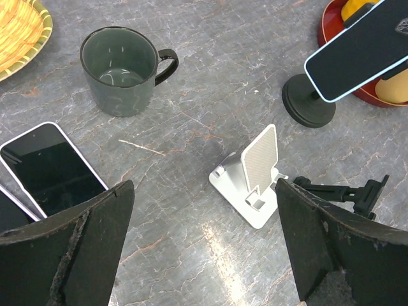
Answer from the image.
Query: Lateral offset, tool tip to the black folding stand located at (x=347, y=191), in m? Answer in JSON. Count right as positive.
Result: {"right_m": 0.183}
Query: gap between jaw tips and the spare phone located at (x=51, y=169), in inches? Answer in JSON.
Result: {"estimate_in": 9.8}
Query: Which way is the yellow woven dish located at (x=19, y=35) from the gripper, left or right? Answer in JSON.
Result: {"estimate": "left"}
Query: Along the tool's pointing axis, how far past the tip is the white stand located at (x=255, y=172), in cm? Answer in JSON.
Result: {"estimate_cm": 9.1}
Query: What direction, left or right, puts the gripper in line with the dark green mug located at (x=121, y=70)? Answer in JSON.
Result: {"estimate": "left"}
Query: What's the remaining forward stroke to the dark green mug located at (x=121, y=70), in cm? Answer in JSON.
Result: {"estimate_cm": 25.3}
